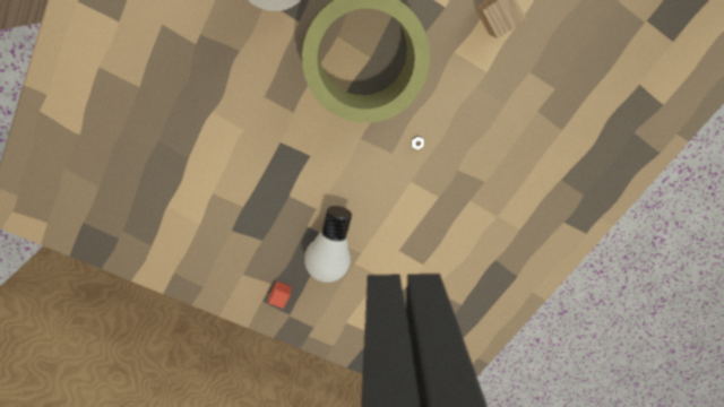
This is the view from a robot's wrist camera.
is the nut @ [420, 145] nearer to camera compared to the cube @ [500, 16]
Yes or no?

No.

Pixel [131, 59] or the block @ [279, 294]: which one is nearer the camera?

Pixel [131, 59].

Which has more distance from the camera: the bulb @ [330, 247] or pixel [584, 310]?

Pixel [584, 310].

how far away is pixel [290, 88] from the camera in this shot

42.7 centimetres.

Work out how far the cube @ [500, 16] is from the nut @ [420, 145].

12.9 centimetres.

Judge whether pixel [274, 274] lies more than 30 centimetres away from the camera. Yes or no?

Yes.

